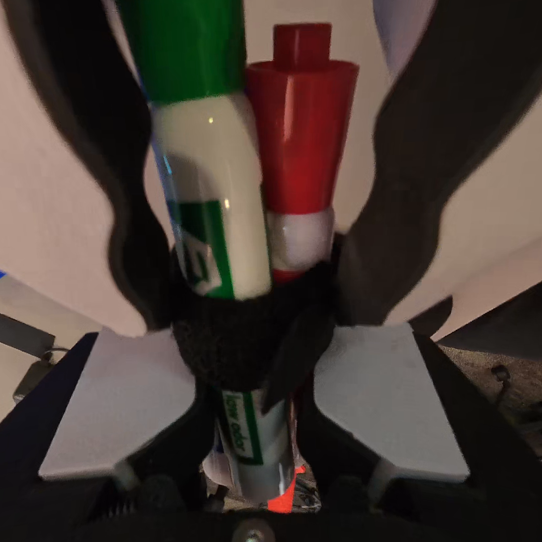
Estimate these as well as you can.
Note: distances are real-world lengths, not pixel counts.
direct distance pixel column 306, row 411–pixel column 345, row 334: 2.3 centimeters
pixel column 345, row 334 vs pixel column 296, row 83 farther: pixel column 345, row 334
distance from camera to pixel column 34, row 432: 6.5 centimeters
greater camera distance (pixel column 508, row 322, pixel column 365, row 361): pixel column 508, row 322
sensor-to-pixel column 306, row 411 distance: 7.4 centimeters
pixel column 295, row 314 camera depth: 6.6 centimeters
